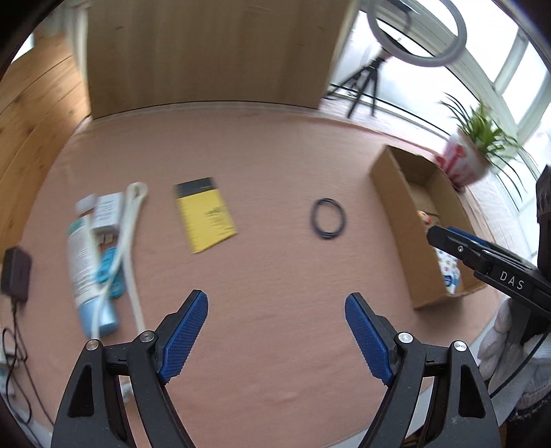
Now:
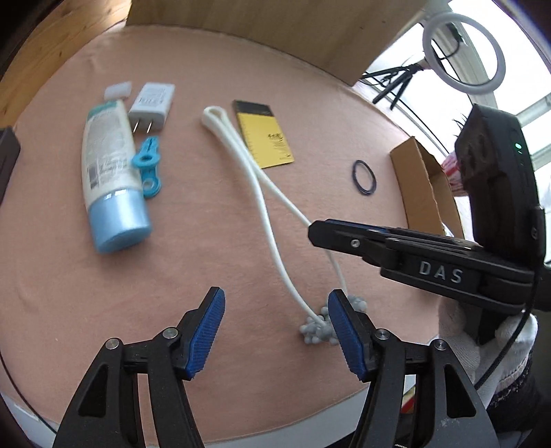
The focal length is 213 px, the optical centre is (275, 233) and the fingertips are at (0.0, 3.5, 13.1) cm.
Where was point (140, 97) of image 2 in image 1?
[97, 212]
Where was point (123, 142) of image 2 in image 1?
[89, 259]
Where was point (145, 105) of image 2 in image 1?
[101, 220]
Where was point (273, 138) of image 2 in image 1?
[212, 214]
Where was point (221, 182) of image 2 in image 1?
[164, 274]
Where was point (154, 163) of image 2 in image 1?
[111, 272]
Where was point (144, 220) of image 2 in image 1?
[110, 317]
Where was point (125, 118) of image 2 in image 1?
[89, 235]
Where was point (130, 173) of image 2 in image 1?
[97, 284]
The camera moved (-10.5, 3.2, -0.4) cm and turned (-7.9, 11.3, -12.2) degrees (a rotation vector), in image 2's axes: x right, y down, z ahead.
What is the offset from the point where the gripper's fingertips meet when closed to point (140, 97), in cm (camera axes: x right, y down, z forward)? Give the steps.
Same point in image 1: (97, 212)
Lens distortion: too large to triangulate
Depth by eye ≈ 13.3 cm
Right of the camera ≈ -12.3 cm
Down from the camera ≈ -12.4 cm
Offset = (right, down, depth) − fingertips = (-12.3, -12.4, 13.3) − (0.0, 3.5, 13.1) = (-12.3, -15.9, 0.2) cm
Would the fingertips close on that exact spot? no
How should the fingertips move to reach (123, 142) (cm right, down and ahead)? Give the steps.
Same point in image 1: (89, 259)
Lens distortion: too large to triangulate
Depth by eye ≈ 11.6 cm
Right of the camera ≈ -11.2 cm
Down from the camera ≈ -6.8 cm
Offset = (right, down, depth) − fingertips = (-11.2, -6.8, 11.6) − (0.0, 3.5, 13.1) = (-11.2, -10.3, -1.5) cm
Would the fingertips close on that exact spot? no
